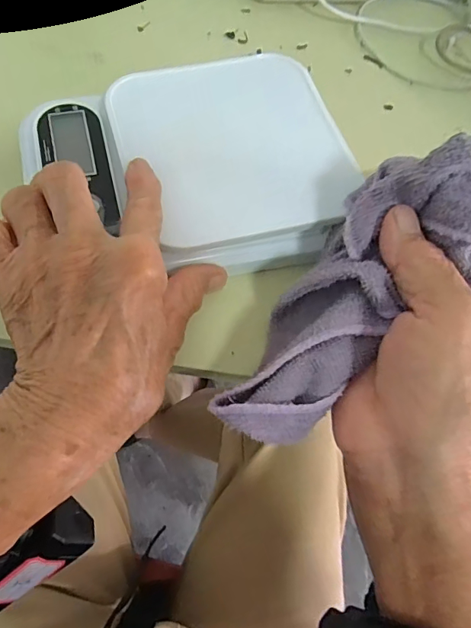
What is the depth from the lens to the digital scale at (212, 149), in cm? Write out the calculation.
Edges: (23, 178), (339, 129)
Actual size across the line of sight ≈ 19.7 cm
Size in pixels = √((339 − 23)² + (178 − 129)²) = 320 px
Focal length ≈ 450 px
Depth = focal length × actual size / size in pixels = 450 × 19.7 / 320 = 27.7 cm
